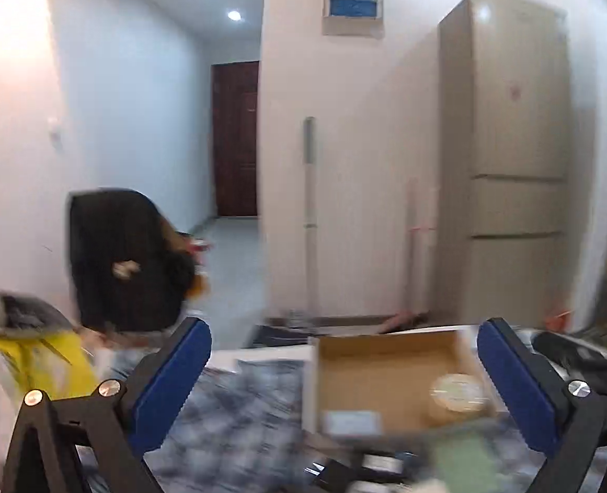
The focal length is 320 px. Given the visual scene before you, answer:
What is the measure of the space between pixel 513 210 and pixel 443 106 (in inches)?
25.97

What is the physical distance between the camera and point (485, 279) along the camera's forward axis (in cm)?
123.6

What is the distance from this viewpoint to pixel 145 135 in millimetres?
2529

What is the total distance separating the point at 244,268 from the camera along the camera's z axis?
2.844 m

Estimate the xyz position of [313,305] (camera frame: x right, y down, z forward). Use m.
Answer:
(0.057, 0.341, 1.848)

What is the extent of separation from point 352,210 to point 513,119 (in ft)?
3.058

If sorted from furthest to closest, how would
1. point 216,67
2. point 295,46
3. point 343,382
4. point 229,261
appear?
point 216,67, point 229,261, point 295,46, point 343,382

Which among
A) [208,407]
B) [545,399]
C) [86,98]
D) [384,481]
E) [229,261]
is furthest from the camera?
[229,261]

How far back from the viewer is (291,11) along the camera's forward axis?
137.5cm

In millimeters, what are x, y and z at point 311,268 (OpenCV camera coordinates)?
(42, 120, 1773)

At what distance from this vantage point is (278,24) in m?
1.406

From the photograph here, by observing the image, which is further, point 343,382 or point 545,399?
point 343,382

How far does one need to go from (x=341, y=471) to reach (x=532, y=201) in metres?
1.317

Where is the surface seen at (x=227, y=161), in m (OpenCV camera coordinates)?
(-1.065, -1.150, 4.248)

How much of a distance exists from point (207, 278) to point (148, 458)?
2432mm

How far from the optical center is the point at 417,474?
28.0 centimetres

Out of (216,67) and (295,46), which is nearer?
(295,46)

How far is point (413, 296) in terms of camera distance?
179.1 cm

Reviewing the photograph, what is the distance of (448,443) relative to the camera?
30.4 cm

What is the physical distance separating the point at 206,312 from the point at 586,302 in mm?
2437

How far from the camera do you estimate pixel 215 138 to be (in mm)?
4175

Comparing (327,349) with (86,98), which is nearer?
(327,349)

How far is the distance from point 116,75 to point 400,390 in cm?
267.7
